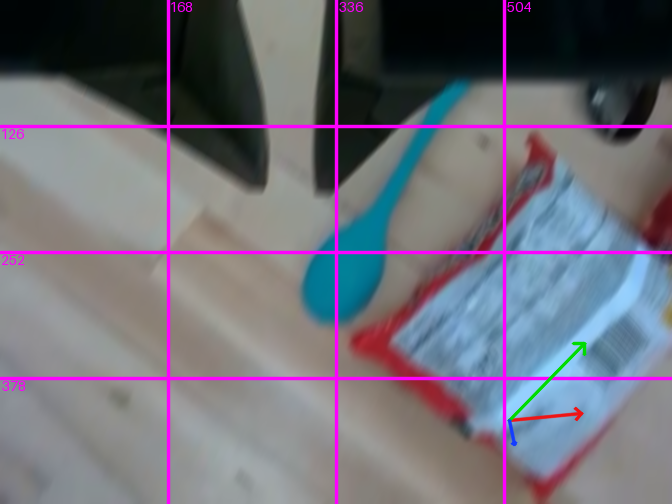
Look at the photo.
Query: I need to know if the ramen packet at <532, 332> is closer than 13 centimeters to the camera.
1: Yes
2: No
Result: 2
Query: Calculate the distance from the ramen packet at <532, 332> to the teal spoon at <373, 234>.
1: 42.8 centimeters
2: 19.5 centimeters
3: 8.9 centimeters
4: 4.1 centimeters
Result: 3
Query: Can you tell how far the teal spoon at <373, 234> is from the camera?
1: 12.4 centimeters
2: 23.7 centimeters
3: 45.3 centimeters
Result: 2
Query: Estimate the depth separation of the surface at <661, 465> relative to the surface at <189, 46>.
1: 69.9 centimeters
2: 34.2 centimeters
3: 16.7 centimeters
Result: 3
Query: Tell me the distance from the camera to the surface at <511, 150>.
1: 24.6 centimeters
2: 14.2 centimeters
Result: 1
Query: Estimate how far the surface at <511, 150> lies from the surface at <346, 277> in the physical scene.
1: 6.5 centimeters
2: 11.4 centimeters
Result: 2
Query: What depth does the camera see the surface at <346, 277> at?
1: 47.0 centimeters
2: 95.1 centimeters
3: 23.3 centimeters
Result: 3
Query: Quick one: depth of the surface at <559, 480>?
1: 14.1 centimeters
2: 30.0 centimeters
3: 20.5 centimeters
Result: 3
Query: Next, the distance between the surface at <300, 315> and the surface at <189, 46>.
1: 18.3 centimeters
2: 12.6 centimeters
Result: 1
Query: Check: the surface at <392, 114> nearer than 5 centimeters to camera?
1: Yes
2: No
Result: 2
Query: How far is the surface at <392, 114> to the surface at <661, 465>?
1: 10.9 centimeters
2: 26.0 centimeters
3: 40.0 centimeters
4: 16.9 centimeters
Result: 2
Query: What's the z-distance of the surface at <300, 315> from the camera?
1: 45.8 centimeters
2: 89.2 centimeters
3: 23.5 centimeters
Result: 3
